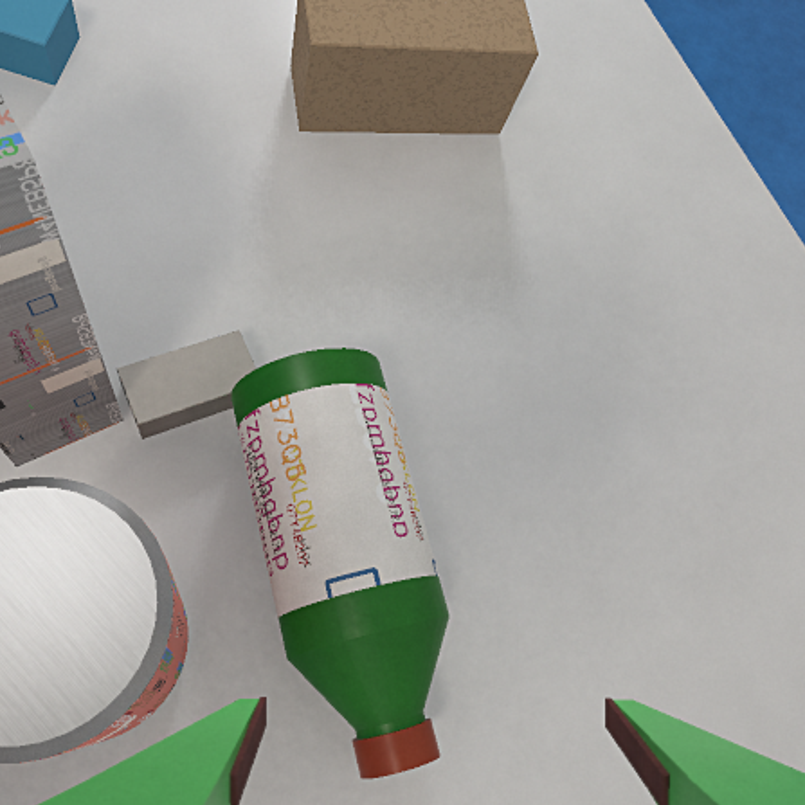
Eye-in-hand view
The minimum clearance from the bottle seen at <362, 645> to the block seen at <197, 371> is 0.6cm.
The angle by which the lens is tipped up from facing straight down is 25°.
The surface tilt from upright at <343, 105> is 0°.
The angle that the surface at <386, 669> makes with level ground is 32°.
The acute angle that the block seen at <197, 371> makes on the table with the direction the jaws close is 25°.
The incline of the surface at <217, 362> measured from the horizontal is 0°.
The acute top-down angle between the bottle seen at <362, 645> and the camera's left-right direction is 75°.
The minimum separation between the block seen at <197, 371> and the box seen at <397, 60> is 12.8cm.
